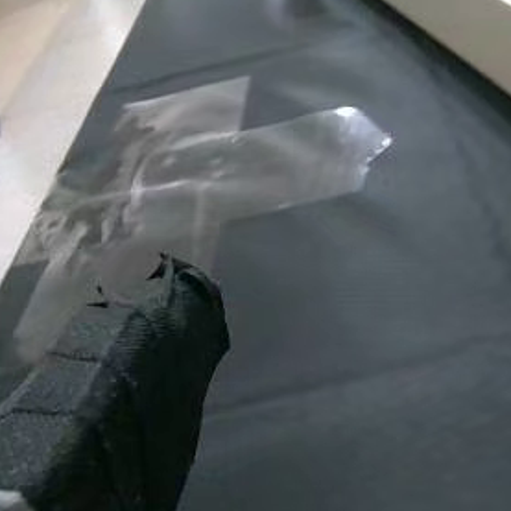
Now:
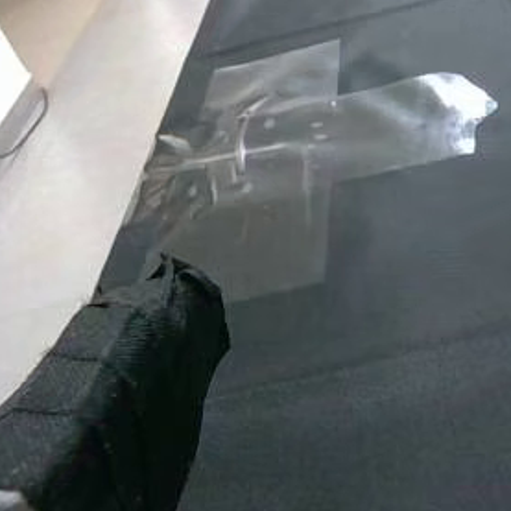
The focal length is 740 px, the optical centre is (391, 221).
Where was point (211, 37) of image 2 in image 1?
[124, 72]
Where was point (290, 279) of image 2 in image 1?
hidden
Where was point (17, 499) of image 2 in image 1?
on the gripper
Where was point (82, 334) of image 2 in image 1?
on the gripper
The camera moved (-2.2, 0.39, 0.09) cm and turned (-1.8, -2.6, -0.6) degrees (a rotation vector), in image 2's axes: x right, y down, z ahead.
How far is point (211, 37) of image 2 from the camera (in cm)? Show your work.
Match in image 1: (124, 72)
Lens distortion: small
With the camera's turn undone = (124, 72) rotated by (1.8, 2.6, 0.6) degrees = (161, 47)
Parallax in x = 161 - 211 = -50 px
Pixels from centre = 161 - 391 = -230 px
Depth = (focal length · move right - pixels from centre · move ahead) / parallax = (740 · (-2.2) - (-230) · 0.09) / (-50) = (-1628 - (-20.7)) / (-50) = -1607.3 / (-50) = 32.1 cm
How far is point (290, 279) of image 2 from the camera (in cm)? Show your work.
Match in image 1: hidden, so can't triangulate
Estimated depth ≈ 18.8 cm
